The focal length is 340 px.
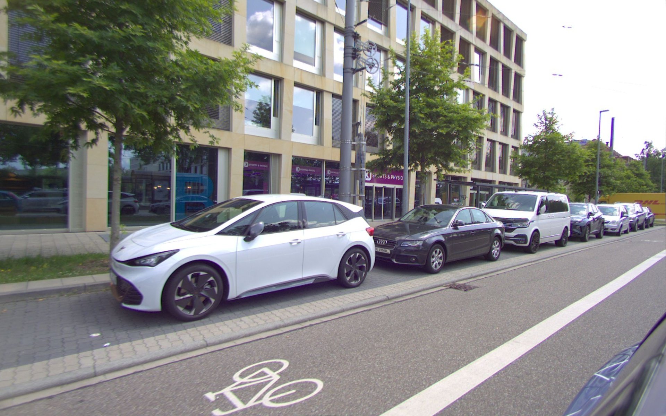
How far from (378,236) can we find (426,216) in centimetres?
252

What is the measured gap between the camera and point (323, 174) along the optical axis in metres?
19.5

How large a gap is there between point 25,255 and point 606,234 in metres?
23.4

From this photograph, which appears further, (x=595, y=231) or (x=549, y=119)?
(x=549, y=119)

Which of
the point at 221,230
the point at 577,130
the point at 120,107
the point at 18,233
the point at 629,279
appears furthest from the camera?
the point at 577,130

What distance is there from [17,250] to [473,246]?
37.3ft

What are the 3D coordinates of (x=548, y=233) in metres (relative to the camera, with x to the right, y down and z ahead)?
(7.26, 0.94, 11.37)

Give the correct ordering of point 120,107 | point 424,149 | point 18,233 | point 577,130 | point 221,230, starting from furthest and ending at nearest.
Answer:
1. point 577,130
2. point 424,149
3. point 18,233
4. point 120,107
5. point 221,230

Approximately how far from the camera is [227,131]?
15.5 meters

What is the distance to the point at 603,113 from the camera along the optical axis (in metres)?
26.9

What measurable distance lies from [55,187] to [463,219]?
13226mm

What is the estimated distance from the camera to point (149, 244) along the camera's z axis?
4282mm

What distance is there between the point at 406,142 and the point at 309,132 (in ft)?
26.3

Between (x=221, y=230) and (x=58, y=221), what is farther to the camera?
(x=58, y=221)

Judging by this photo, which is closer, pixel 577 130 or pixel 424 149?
pixel 424 149

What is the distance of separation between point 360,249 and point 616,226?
1864 centimetres

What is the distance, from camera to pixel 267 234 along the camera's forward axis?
194 inches

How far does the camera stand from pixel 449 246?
7753mm

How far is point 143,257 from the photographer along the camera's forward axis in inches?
163

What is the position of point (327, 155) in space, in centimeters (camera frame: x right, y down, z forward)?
(-8, -263, 1931)

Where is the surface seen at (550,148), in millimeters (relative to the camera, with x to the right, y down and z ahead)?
(15282, -3677, 23682)

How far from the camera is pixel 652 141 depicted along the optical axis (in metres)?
77.3

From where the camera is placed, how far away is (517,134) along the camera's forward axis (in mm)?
36368
